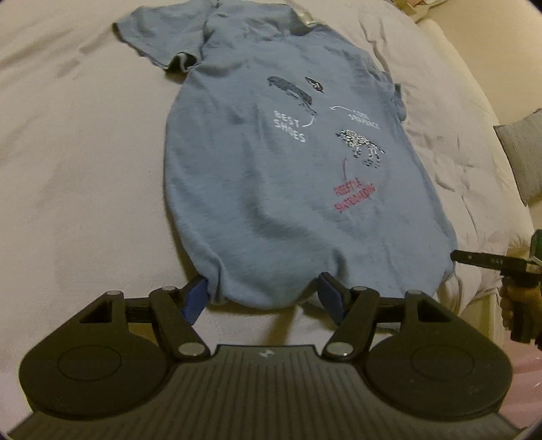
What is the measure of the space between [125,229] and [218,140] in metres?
0.102

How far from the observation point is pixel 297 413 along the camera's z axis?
0.130 feet

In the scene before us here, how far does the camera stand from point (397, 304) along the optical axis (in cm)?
8.5

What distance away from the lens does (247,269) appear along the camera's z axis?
167 mm

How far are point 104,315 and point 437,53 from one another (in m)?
1.440

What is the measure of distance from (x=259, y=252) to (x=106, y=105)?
0.184 meters

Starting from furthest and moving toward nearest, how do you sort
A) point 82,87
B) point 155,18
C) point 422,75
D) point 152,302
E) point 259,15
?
point 422,75 > point 259,15 > point 155,18 > point 82,87 > point 152,302

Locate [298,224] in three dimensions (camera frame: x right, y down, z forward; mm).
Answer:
(22, 4, 190)

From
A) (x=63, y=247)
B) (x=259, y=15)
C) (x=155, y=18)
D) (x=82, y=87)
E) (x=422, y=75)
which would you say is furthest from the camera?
(x=422, y=75)

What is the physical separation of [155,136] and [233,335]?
0.170 metres

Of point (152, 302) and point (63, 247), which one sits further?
point (63, 247)

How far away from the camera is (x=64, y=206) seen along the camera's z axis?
13.6cm

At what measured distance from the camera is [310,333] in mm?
202

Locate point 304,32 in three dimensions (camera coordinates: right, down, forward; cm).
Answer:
(6.1, -33.8, 35.9)

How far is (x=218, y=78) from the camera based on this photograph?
226 millimetres

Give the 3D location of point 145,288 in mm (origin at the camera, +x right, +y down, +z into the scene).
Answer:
(-86, 47, 153)

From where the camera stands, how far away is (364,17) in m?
0.588

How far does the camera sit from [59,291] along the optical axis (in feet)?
0.394

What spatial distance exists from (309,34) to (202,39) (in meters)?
0.235

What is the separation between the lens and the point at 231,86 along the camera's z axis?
229mm

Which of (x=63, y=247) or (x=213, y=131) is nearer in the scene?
(x=63, y=247)

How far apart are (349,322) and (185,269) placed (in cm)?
12.9

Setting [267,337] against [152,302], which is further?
[267,337]
